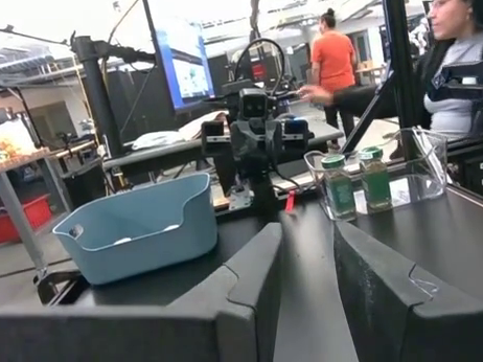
With the gripper at the image centre, which of its sides is more likely to bump the jar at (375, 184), right or left? Return JSON.
=> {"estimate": "right"}
Would the centre of the photo get closer to the jar if the jar were nudged slightly rightward? Return JSON.
=> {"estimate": "no"}
